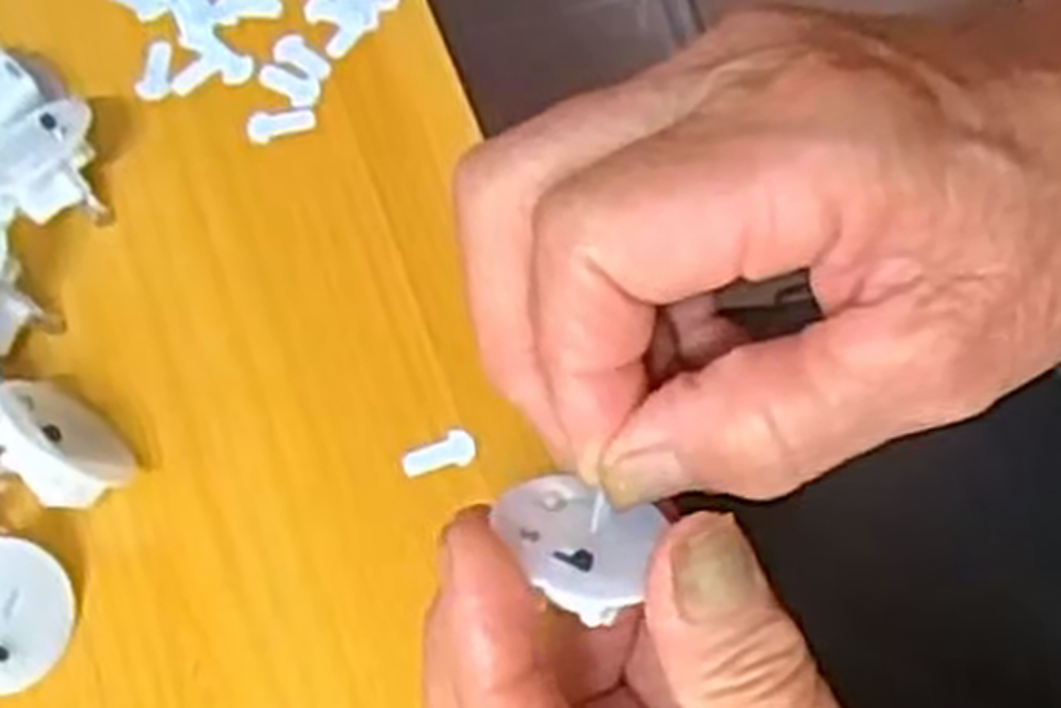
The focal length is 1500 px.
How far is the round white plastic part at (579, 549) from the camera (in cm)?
26.0
